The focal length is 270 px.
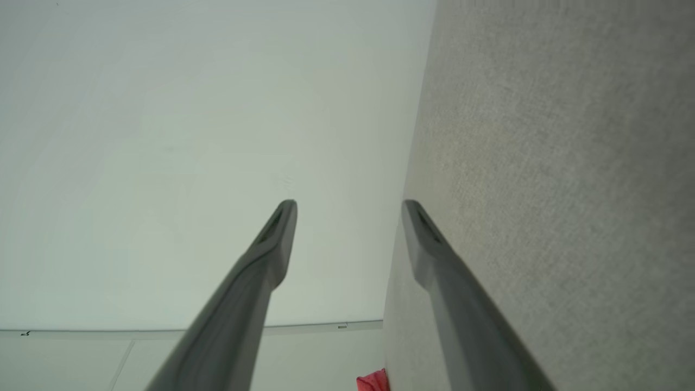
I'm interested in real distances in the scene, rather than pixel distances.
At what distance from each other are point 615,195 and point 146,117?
2.441 feet

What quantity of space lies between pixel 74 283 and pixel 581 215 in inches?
51.78

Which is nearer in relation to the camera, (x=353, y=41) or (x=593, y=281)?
(x=593, y=281)

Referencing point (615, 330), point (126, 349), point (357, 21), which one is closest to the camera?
point (615, 330)

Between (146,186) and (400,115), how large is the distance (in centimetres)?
65.7

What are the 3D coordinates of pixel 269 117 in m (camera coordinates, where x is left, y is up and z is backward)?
(0.174, 0.170, -0.590)

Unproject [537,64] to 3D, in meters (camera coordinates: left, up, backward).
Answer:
(-0.114, 0.078, -0.155)

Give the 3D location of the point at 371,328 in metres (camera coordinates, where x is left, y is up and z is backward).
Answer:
(-0.094, -0.544, -1.056)

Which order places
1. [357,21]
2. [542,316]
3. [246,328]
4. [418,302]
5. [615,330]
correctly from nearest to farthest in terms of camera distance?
[246,328] < [615,330] < [542,316] < [418,302] < [357,21]

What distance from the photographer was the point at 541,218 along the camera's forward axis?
15.7 centimetres

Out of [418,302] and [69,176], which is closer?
[418,302]

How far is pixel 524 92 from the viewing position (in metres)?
0.17

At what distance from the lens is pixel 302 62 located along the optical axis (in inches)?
20.78

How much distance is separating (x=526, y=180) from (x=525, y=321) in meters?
0.09

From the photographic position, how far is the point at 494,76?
0.19m

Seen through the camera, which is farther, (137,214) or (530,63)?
(137,214)

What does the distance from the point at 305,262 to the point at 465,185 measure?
27.49 inches

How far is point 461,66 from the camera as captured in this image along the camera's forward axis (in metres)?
0.24

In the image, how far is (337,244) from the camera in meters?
0.81

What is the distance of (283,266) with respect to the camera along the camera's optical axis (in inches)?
3.53

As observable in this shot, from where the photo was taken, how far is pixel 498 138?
192 mm

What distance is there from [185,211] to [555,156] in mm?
803

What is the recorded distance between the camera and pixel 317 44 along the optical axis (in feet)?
1.68
